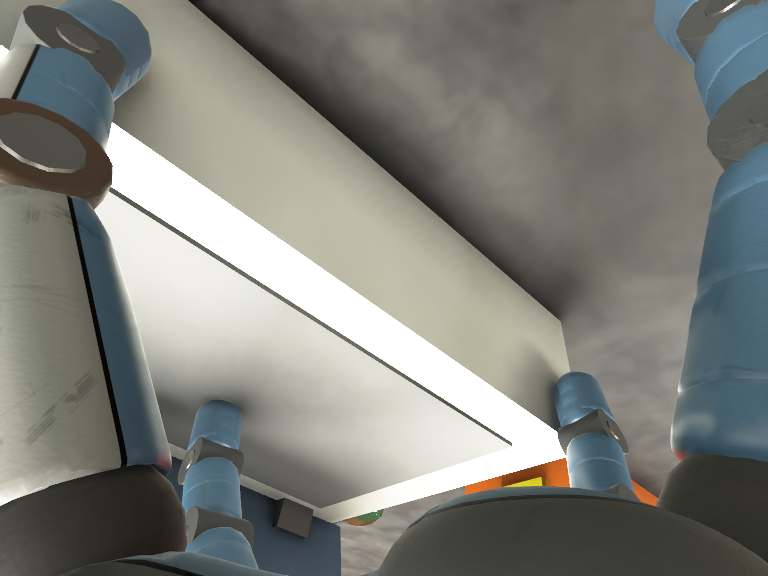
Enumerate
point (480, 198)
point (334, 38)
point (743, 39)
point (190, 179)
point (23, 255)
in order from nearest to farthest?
point (23, 255), point (743, 39), point (190, 179), point (334, 38), point (480, 198)

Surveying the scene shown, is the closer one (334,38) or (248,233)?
(248,233)

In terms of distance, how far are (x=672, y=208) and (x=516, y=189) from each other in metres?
0.070

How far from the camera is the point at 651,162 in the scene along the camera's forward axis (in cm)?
19.1

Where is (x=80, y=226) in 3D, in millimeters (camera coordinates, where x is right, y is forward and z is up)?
(-46, 69, 9)

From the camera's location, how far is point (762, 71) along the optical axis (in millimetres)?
75

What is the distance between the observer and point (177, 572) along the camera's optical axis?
0.154ft

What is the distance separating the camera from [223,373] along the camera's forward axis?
0.653ft

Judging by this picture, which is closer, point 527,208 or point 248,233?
point 248,233

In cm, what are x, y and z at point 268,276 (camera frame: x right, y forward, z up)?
(-4.0, 15.5, 0.4)

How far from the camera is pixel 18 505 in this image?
4.8 centimetres

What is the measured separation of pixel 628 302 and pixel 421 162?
140 mm

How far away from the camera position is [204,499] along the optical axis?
0.538 feet

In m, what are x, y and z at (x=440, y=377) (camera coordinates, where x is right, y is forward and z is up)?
(0.023, 0.183, -0.036)

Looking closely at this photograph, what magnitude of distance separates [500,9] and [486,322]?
12.3 cm

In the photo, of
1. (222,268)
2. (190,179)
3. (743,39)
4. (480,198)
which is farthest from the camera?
(480,198)

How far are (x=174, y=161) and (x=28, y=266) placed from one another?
7.7 cm

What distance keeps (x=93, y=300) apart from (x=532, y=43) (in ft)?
0.549

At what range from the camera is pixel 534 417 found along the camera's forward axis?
0.194 meters

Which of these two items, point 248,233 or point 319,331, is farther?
point 319,331

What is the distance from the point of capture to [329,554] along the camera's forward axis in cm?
30.9

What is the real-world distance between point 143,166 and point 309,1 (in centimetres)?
8.9

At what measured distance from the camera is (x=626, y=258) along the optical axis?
0.746 ft
